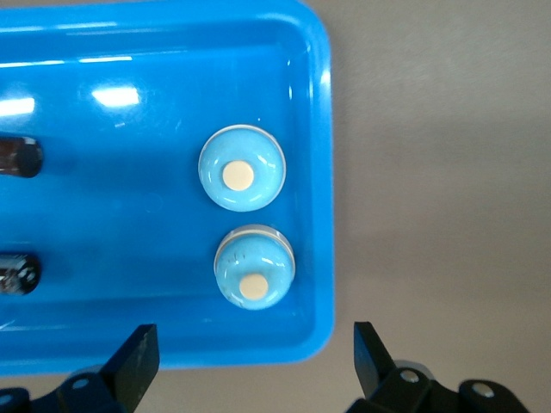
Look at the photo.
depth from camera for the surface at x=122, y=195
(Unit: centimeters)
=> About 26.0 cm.
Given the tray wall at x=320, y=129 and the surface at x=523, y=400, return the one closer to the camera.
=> The tray wall at x=320, y=129.
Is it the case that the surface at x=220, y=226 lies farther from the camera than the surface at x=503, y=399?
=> Yes.
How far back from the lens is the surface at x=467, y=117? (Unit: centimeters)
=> About 24.7 cm.
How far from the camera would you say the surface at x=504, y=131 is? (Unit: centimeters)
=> About 24.9 cm.
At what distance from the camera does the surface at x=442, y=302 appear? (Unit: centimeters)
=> About 28.8 cm.
